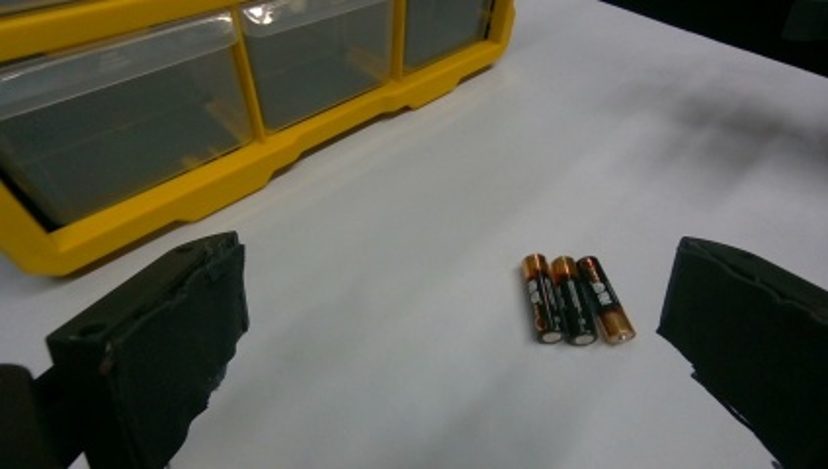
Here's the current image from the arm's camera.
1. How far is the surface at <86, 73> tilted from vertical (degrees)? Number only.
22
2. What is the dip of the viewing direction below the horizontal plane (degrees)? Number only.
48
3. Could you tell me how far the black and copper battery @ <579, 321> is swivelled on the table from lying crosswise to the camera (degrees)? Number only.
89
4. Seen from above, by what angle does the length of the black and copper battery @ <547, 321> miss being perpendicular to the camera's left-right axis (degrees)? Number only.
6
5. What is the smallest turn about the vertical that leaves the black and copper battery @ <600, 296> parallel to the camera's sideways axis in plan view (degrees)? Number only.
81
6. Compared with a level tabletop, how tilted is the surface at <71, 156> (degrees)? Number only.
89
